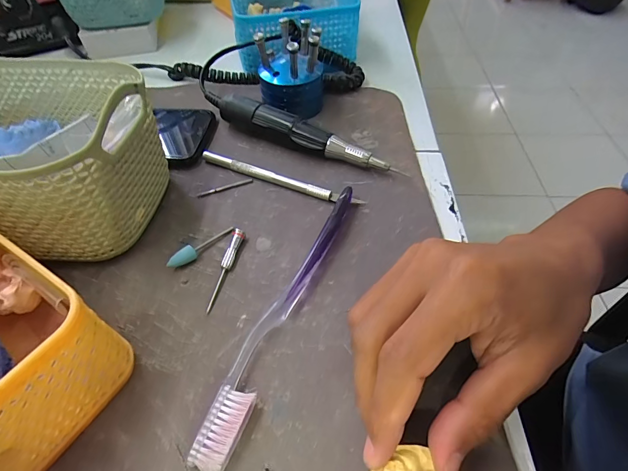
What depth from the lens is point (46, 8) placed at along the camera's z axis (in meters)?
0.408

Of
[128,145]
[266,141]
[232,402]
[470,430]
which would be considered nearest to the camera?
[470,430]

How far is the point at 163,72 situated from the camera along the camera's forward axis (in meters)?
0.388

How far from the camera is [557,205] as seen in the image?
1.442 metres

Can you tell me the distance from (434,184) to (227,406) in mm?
217

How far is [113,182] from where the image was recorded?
7.94 inches

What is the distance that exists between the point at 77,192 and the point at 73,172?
0.038ft

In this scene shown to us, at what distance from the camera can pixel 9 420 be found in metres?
0.135

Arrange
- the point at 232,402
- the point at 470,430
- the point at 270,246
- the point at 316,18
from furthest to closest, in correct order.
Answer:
the point at 316,18, the point at 270,246, the point at 232,402, the point at 470,430

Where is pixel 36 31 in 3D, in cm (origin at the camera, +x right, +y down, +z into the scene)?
(-32.5, -24.0, 41.9)

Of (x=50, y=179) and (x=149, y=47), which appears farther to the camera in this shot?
(x=149, y=47)

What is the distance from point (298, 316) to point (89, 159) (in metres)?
0.139

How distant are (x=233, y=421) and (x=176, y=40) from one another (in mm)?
481

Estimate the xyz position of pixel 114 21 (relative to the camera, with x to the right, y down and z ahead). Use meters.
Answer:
(-0.224, -0.241, 0.401)

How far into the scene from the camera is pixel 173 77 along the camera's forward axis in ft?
1.283

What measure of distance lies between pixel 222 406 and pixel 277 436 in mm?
30

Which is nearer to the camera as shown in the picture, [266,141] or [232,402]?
[232,402]

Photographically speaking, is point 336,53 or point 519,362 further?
point 336,53

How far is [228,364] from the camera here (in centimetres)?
19.3

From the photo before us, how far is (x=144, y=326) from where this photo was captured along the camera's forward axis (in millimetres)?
208

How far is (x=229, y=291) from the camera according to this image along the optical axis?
0.221 m

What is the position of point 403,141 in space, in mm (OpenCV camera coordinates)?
(79, -84, 316)

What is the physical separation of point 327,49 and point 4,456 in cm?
39.5
